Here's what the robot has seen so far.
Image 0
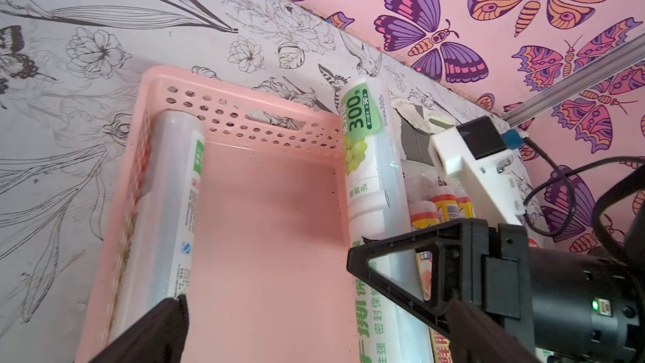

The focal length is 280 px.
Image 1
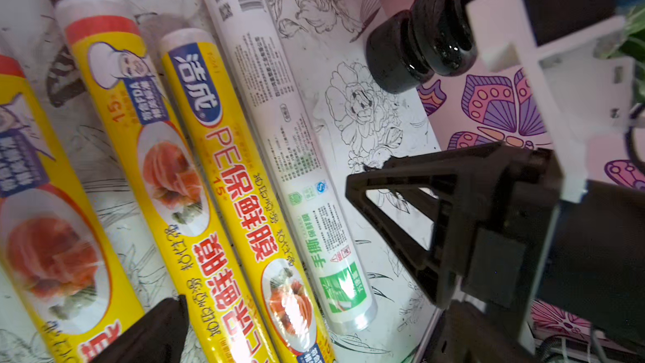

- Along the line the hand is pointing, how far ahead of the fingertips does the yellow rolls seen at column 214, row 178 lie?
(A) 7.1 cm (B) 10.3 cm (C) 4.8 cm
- (B) 10.3 cm
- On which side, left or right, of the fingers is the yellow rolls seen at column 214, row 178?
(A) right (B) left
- (B) left
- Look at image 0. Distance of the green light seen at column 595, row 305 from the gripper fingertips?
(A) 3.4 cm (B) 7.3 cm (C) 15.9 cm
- (C) 15.9 cm
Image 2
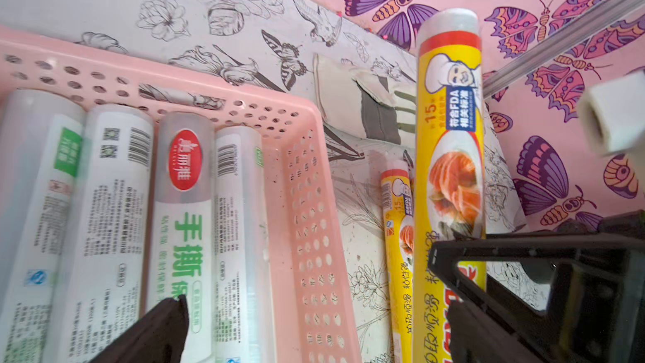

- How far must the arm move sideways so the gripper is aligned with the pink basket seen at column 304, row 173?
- 1.5 cm left
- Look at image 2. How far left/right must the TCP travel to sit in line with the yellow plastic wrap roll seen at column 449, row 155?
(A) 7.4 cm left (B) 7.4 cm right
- (B) 7.4 cm right
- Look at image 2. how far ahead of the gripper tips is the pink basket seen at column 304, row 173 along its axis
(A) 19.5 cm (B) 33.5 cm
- (A) 19.5 cm
